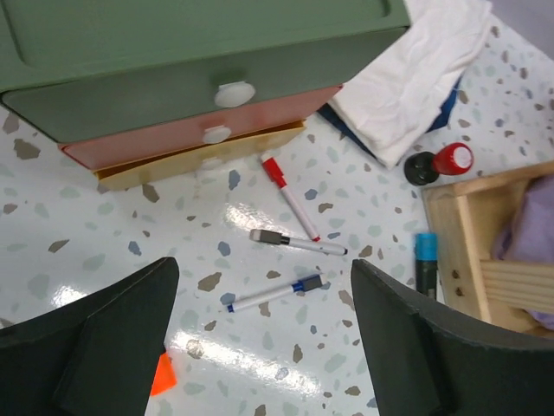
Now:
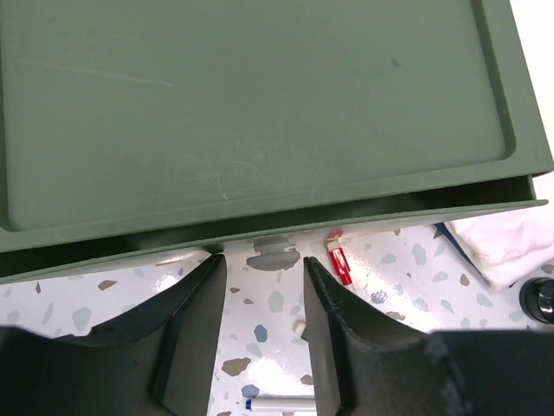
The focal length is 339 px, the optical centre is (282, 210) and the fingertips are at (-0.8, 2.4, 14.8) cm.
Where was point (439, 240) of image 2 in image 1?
[344, 141]
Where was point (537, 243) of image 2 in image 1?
[410, 126]
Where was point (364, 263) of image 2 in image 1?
[294, 170]
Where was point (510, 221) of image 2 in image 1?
[390, 113]
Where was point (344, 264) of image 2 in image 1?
[277, 170]
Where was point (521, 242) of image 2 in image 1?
[400, 126]
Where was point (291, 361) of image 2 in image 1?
[255, 264]
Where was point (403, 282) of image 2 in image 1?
[326, 179]
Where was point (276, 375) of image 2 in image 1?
[246, 279]
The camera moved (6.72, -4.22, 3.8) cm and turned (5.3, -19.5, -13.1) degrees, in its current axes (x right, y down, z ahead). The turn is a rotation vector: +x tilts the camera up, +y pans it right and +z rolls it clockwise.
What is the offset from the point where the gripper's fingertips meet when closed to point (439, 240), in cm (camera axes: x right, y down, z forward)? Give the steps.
In image 1: (344, 141)
Lens distortion: small
Without the rotation = (344, 141) rotated by (-5.3, 19.5, 13.1) degrees = (487, 198)
Parallax in x = 487 - 439 = 48 px
Pixels from centre = 487 - 282 = 205 px
Depth = (focal length * move right - pixels from centre * move ahead) / parallax = (339 * 6.72 - 205 * 3.8) / 48 = (2278.08 - 779) / 48 = 1499.08 / 48 = 31.2 cm
Right of the camera: about 14.6 cm
Down from the camera: about 2.8 cm
From the fingertips = (right, down, depth) - fingertips = (14.6, 2.8, 31.2) - (-0.8, 2.4, 14.8) = (15.4, 0.4, 16.4) cm
Would closing now pinch that exact spot? no
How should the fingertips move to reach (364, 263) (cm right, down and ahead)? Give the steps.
In image 1: (294, 170)
Lens distortion: small
Without the rotation = (294, 170) rotated by (-5.3, 19.5, 13.1) degrees = (420, 218)
Parallax in x = 420 - 364 = 56 px
Pixels from centre = 420 - 282 = 138 px
Depth = (focal length * move right - pixels from centre * move ahead) / parallax = (339 * 6.72 - 138 * 3.8) / 56 = (2278.08 - 524.4) / 56 = 1753.68 / 56 = 31.3 cm
Right of the camera = (x - centre x) * depth / focal length = (364 - 282) * 31.3 / 339 = 7.6 cm
Down from the camera = (y - centre y) * depth / focal length = (263 - 210) * 31.3 / 339 = 4.9 cm
From the fingertips = (right, down, depth) - fingertips = (7.6, 4.9, 31.3) - (-0.8, 2.4, 14.8) = (8.4, 2.5, 16.5) cm
Would closing now pinch that exact spot? no
